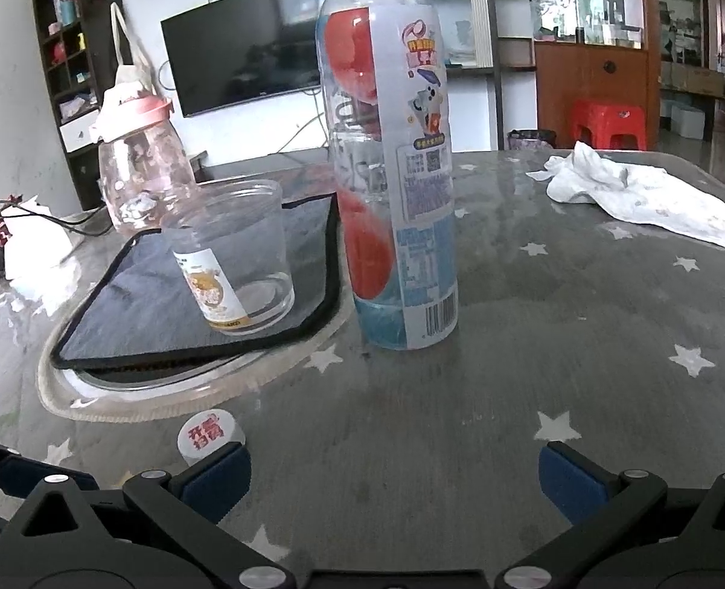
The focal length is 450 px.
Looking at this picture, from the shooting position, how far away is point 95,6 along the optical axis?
5.628 ft

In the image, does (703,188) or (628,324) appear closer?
(628,324)

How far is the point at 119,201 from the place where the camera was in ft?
1.586

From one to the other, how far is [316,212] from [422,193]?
25.5 cm

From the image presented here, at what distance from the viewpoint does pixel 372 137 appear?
0.188 meters

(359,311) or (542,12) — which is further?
(542,12)

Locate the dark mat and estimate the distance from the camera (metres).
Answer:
[153, 309], 0.344 metres

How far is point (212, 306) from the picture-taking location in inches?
10.97

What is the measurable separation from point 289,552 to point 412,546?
4.9 cm

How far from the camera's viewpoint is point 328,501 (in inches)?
6.82

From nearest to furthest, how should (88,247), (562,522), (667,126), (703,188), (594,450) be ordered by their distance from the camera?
(562,522) < (594,450) < (703,188) < (88,247) < (667,126)

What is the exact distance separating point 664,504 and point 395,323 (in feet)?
0.581

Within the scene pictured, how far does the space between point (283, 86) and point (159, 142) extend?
1903 millimetres

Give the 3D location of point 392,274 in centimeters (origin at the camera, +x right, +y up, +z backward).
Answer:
(1.5, 1.0, -22.1)

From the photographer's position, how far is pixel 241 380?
0.252m

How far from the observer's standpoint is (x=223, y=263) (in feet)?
0.854

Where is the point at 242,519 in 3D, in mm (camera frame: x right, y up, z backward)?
(-52, -94, -170)

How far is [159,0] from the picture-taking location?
6.211ft
